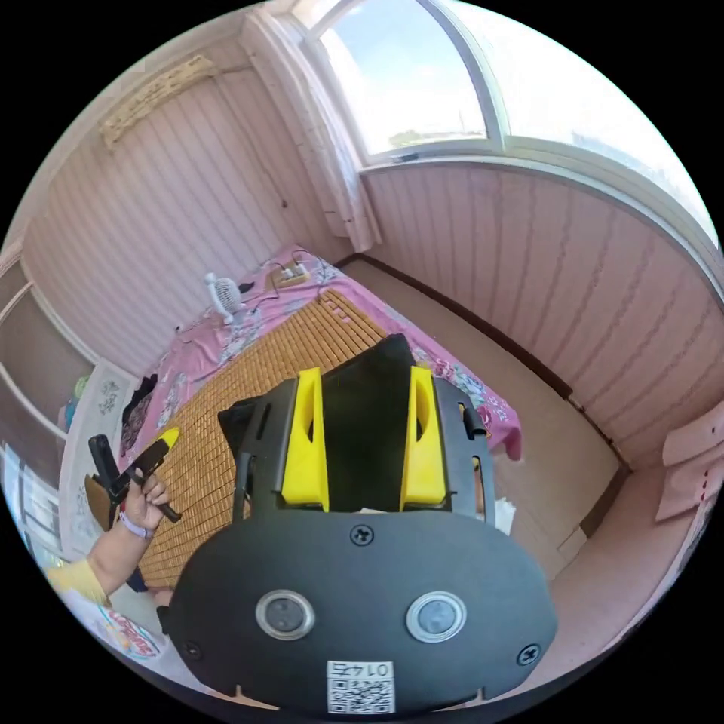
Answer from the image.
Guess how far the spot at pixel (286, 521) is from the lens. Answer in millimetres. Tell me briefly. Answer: From where the picture was taken, the spot at pixel (286, 521) is about 45 millimetres away.
